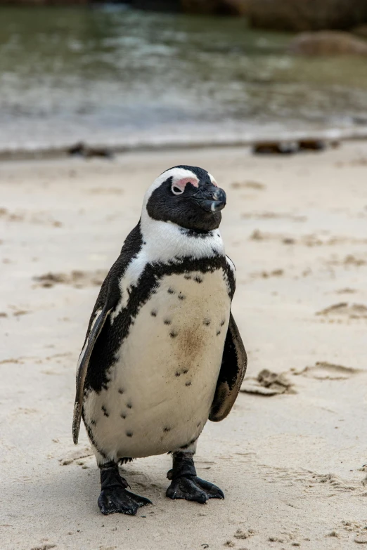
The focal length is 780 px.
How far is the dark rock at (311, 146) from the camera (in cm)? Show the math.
Edge pixels: (298, 145), (325, 145)
Physical size ≈ 35.5 cm
Size in the image = 325 - 298 = 27 px
Distance = focal length * physical size / size in the image = 780 * 35.5 / 27 = 1025.6 cm
